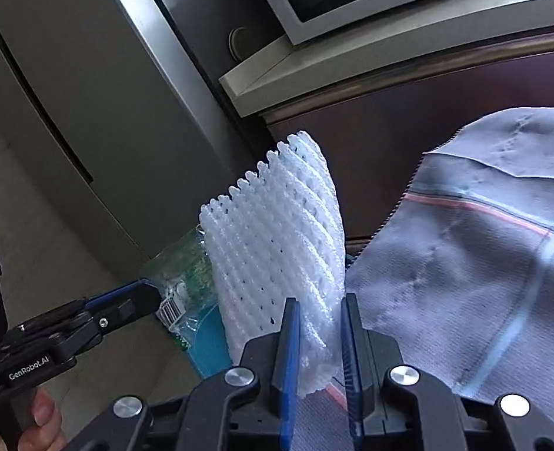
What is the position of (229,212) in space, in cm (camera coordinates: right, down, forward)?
(-2.4, -0.6, 17.7)

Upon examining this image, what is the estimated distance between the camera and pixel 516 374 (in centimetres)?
13.3

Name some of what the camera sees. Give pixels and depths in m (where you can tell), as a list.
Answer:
- wrapper [180,284]
- grey refrigerator [80,48]: 0.557 m
- bin [209,342]
- white foam net sleeve [277,242]

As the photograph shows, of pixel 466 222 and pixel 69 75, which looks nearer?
pixel 466 222

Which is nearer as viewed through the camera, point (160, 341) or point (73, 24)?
point (73, 24)

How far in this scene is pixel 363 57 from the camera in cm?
46.0

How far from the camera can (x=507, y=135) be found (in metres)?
0.251

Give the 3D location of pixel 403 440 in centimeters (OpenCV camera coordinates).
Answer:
(2.5, 4.5, 6.2)

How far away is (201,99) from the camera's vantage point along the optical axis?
58.7cm

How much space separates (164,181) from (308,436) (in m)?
0.637

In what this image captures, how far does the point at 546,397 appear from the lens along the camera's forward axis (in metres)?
0.115

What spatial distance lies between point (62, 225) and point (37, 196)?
14.7cm

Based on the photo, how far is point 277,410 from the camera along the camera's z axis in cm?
7.1

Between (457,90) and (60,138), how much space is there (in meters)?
0.922

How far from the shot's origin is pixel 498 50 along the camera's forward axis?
360 mm

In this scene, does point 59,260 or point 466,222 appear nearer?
point 466,222

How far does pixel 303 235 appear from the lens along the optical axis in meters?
0.133

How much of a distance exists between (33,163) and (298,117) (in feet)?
3.074
